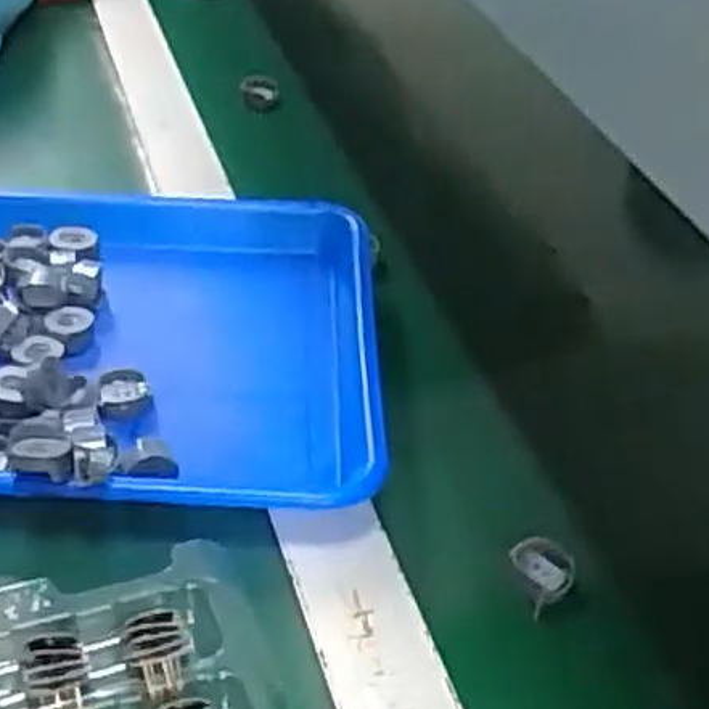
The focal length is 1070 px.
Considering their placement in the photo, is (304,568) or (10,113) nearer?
(304,568)

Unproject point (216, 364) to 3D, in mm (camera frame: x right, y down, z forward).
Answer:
(-76, 5, 582)

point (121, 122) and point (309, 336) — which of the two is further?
point (121, 122)

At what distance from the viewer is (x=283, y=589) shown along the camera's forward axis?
1.531 ft

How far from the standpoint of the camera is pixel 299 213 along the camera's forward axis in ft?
2.168

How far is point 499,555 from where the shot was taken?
57.8 cm

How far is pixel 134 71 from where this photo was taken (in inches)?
37.64

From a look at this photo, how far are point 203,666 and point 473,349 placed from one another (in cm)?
29.9

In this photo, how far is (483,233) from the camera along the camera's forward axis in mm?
927

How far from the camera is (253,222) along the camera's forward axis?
657 mm

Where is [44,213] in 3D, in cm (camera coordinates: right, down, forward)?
(-19.3, -8.8, 64.8)

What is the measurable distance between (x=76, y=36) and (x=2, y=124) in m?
0.126

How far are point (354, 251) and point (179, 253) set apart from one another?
116 millimetres

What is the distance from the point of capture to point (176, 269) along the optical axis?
2.112 feet

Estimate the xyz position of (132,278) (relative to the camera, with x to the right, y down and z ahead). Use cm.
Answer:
(-13.4, -4.6, 63.4)

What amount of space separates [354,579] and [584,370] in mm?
206

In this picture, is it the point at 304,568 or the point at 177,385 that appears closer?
the point at 304,568

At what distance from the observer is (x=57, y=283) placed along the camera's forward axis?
594 millimetres

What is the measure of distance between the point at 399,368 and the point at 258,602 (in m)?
0.217

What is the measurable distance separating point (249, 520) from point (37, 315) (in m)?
0.174

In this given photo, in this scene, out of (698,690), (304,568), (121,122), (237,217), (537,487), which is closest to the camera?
(304,568)

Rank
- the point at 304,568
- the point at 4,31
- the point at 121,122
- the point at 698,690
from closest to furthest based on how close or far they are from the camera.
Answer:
the point at 304,568
the point at 698,690
the point at 121,122
the point at 4,31

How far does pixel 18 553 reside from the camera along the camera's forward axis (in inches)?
18.73
